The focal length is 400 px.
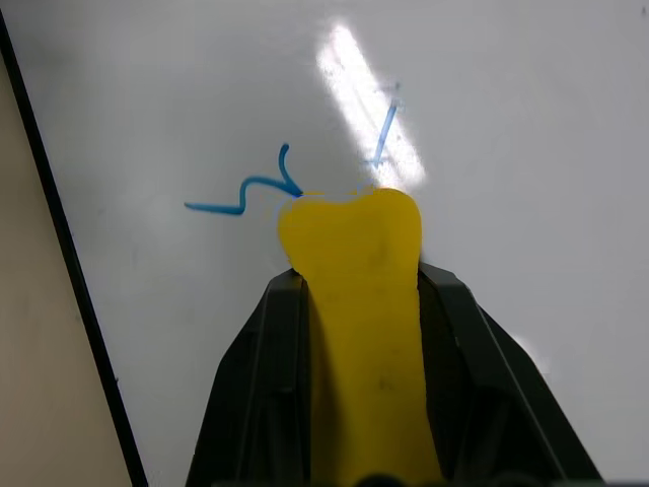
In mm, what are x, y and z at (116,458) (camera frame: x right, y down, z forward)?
(-61, 64, 119)

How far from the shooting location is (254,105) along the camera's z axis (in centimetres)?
12.3

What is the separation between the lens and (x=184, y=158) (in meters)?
0.124

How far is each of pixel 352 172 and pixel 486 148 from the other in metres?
0.038

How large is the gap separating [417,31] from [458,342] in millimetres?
94

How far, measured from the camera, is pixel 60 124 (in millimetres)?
131

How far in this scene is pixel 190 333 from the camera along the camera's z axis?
0.117m

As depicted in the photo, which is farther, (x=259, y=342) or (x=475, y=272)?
(x=475, y=272)

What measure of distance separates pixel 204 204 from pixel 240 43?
5.3cm

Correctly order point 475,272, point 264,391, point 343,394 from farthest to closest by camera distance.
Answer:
point 475,272
point 343,394
point 264,391

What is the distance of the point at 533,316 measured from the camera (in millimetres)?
105

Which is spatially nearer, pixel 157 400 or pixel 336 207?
pixel 336 207

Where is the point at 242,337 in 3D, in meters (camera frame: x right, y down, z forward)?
(-0.014, 0.017, 0.073)

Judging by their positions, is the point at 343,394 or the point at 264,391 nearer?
the point at 264,391

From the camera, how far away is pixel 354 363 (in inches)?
3.33

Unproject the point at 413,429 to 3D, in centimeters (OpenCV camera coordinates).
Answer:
(1.9, 3.8, 8.2)

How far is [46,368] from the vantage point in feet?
0.390

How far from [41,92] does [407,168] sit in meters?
0.124

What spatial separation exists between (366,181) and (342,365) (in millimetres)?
54

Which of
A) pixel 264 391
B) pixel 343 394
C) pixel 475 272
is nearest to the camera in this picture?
pixel 264 391

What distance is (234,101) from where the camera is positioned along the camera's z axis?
12.4 cm

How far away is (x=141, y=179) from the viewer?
0.125 metres

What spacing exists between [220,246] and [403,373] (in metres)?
0.065
